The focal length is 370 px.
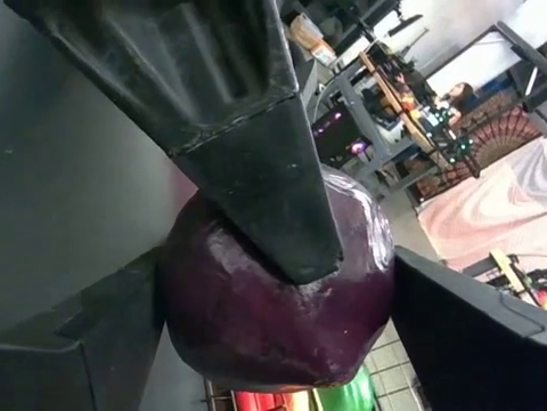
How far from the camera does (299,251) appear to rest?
3.14 inches

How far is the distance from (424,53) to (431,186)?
166.6 centimetres

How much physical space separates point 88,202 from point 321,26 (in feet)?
17.80

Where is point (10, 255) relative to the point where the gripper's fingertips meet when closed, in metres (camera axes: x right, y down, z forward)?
(-0.190, 0.018, 0.141)

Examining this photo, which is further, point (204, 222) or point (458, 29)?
point (458, 29)

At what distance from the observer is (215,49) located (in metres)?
0.07

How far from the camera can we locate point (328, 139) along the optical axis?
3.42 m

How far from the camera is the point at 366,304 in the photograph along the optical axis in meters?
0.09

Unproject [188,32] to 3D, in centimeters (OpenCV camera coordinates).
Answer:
(-1.7, -3.4, 7.3)

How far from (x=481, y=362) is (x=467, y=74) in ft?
17.34

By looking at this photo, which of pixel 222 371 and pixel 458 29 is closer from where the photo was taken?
pixel 222 371

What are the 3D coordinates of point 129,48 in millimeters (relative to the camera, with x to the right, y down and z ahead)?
(-27, -30, 69)

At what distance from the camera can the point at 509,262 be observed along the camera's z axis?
2447mm

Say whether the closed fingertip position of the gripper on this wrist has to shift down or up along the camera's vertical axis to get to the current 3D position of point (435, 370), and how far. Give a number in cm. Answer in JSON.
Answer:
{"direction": "down", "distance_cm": 1.9}

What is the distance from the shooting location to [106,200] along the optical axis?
0.34 m

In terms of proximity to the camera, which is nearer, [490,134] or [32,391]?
[32,391]

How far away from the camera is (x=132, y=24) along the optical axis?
70mm

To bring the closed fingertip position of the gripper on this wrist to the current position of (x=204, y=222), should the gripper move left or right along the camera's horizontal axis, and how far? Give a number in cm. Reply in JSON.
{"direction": "left", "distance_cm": 1.9}

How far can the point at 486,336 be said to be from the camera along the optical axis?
0.230 feet

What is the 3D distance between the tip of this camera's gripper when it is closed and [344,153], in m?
3.32

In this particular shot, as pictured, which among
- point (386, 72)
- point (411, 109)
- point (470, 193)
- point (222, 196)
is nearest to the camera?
point (222, 196)

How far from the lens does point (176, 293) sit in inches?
3.37

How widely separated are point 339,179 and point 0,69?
38.3 centimetres

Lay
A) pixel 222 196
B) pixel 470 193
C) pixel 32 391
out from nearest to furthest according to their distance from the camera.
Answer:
pixel 32 391
pixel 222 196
pixel 470 193

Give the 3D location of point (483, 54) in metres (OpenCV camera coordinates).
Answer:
(2.470, -1.779, 4.501)

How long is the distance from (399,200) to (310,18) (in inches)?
107.08
